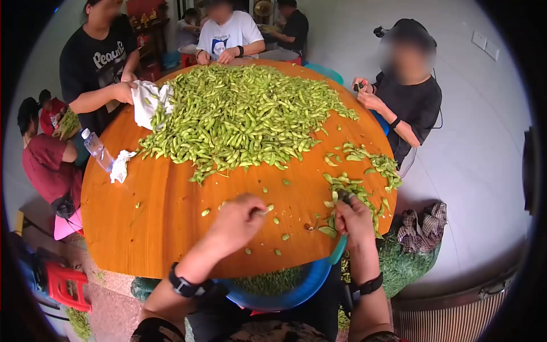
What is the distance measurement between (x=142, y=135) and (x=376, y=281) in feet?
2.766

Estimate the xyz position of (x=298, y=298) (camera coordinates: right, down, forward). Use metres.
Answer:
(0.090, 0.403, 0.443)

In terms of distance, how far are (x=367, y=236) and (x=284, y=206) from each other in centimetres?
20.4

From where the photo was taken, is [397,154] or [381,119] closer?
[381,119]

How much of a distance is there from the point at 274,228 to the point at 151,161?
0.419 meters

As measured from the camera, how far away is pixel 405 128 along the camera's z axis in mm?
609

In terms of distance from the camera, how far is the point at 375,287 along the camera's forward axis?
0.785ft

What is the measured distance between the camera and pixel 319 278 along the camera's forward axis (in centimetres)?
46.7

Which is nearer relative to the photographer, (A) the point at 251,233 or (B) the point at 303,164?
(A) the point at 251,233

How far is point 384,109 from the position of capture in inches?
24.69

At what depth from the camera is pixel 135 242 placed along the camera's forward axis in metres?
0.311

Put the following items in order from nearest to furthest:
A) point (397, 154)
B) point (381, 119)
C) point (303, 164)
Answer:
point (303, 164) → point (381, 119) → point (397, 154)

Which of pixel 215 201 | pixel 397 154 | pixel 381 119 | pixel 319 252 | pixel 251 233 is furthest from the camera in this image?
pixel 397 154

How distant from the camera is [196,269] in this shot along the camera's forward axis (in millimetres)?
220

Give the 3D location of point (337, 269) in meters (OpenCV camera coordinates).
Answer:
(0.221, 0.324, 0.476)

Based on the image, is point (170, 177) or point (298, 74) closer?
point (170, 177)

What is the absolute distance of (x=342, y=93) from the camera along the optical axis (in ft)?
2.490

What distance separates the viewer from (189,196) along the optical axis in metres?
0.405

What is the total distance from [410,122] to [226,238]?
838mm

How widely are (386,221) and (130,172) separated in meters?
0.778

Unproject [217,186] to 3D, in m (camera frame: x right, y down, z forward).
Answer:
(-0.134, 0.040, 0.428)

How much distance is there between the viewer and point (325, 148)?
52.2 cm

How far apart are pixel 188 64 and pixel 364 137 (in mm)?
3094
